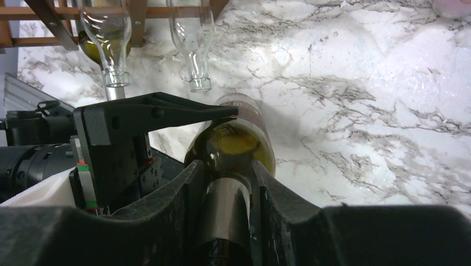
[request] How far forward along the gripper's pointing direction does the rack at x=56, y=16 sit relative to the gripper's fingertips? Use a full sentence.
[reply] The gripper's remaining advance to be level with the rack at x=56, y=16 is 219 millimeters.
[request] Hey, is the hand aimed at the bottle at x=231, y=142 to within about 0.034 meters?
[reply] Yes
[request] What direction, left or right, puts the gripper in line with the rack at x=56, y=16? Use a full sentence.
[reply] To line up with the rack at x=56, y=16, the gripper must shift left.
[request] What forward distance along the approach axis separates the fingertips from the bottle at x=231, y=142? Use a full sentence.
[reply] Only counting the approach direction, the bottle at x=231, y=142 is forward of the fingertip plane by 28 millimeters.
